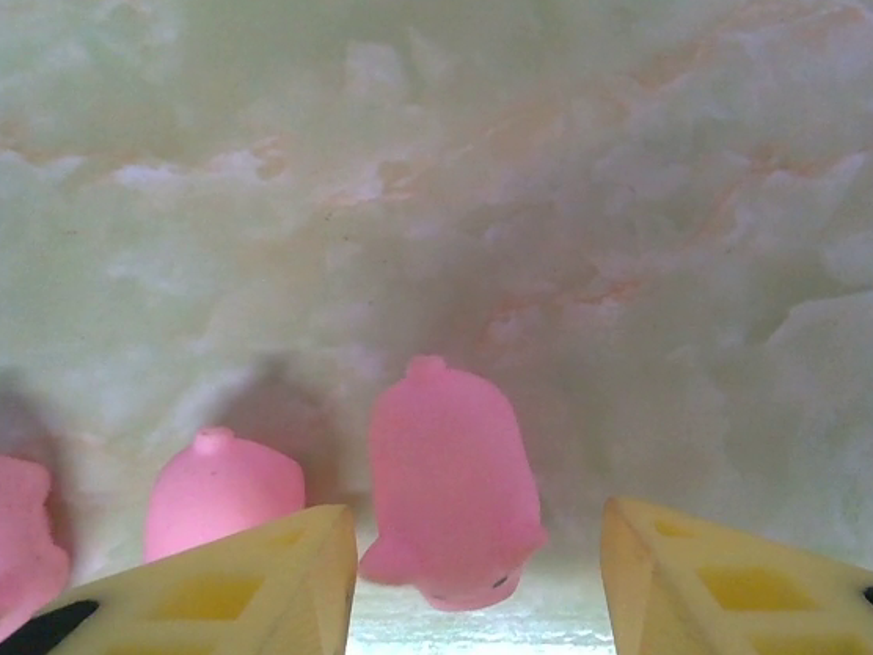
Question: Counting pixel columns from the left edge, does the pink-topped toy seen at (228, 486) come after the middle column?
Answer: No

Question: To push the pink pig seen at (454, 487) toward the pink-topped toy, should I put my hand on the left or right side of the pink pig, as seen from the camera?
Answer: Right

